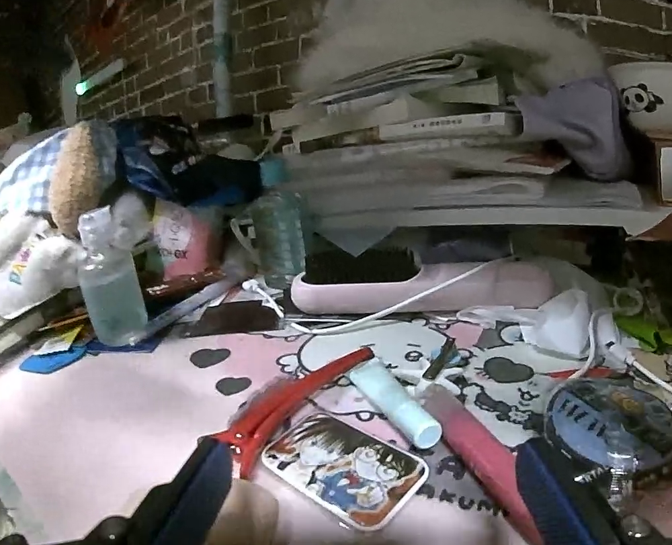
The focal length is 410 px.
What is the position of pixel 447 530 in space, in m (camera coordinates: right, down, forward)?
(0.036, 0.085, 0.113)

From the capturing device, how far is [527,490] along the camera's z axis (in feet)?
0.298

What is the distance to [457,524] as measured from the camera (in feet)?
0.379

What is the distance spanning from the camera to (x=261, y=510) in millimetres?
125

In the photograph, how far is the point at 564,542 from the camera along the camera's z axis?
6.6cm

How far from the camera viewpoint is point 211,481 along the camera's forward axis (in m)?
0.092

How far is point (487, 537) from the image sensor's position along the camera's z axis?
10.9cm

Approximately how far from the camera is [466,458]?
143mm

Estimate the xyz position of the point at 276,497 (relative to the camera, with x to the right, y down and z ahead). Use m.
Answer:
(-0.024, 0.081, 0.133)

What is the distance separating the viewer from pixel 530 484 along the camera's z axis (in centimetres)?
8.9

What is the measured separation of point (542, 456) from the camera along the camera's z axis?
0.089m

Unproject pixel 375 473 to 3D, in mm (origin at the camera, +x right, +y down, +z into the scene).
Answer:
(14, 76, 141)
